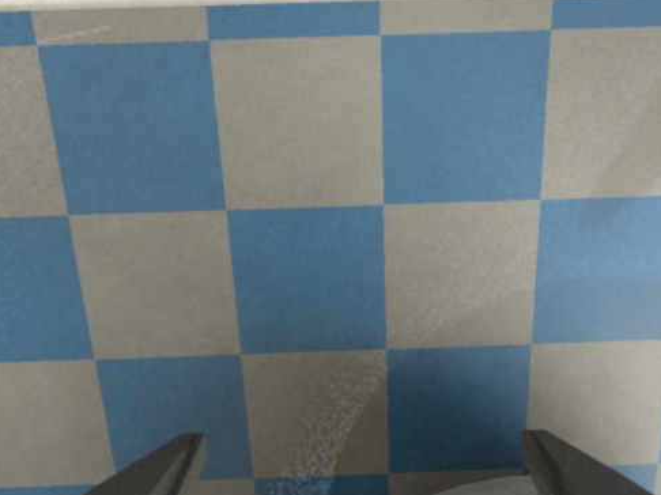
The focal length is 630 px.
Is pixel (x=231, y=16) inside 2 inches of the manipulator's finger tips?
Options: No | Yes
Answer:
No
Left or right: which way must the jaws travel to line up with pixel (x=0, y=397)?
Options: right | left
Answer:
left
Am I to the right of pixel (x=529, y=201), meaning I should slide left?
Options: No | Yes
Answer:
No
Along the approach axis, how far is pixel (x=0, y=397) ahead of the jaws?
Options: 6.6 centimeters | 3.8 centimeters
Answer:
3.8 centimeters
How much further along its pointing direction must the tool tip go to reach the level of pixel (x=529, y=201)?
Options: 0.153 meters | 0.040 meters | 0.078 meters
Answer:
0.040 meters
